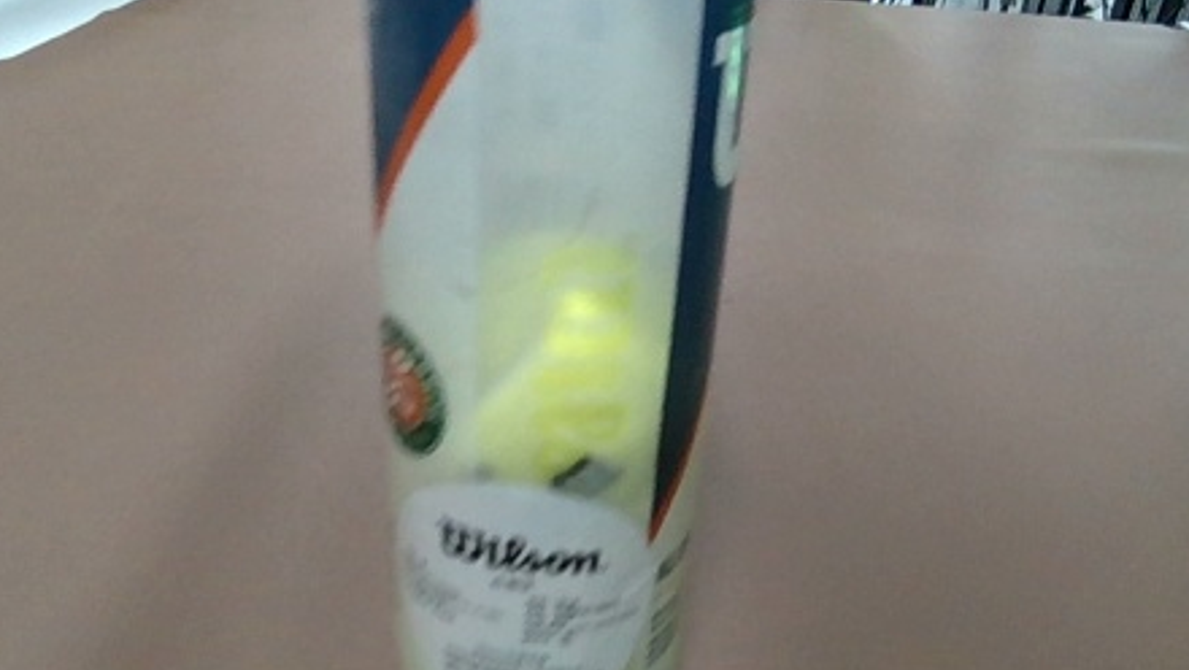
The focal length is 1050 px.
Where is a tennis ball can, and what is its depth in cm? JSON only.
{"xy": [558, 1], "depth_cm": 15.9}
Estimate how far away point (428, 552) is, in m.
0.230
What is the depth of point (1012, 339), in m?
0.507
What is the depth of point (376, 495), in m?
0.373
